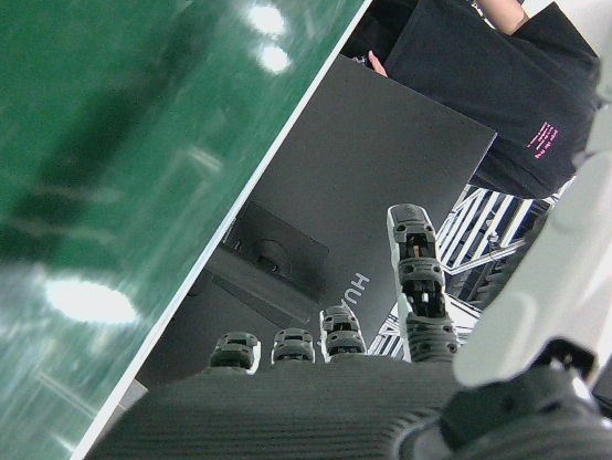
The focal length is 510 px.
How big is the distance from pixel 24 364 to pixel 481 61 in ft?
4.355

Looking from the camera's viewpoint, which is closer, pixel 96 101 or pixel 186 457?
pixel 186 457

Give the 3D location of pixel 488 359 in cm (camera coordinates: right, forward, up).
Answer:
(2.7, 7.4, -1.9)

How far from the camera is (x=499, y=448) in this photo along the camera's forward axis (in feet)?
0.207

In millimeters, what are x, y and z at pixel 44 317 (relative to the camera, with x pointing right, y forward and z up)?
(-80, 157, -27)

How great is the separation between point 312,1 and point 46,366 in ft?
0.578

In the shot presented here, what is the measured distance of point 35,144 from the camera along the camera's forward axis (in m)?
0.114

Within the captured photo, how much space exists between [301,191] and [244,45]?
17.80 inches

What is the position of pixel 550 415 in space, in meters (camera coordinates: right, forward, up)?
(0.031, 0.064, -0.023)

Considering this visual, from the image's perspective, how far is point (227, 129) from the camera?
8.23 inches

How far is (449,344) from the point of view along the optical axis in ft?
0.552

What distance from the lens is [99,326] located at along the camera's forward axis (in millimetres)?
198

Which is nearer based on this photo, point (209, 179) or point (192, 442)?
point (192, 442)

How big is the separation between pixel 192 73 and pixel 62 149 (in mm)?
53

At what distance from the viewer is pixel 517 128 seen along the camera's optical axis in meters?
1.279

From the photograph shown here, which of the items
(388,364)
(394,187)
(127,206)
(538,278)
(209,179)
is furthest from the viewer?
(394,187)

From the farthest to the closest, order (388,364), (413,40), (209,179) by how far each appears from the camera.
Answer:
(413,40) > (209,179) > (388,364)

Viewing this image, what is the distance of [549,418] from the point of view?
63 millimetres

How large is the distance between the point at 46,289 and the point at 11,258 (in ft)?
0.080

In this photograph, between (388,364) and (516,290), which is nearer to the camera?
(516,290)

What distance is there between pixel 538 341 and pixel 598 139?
3.2cm

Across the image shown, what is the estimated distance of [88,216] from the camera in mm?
149

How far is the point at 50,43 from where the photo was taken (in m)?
0.103
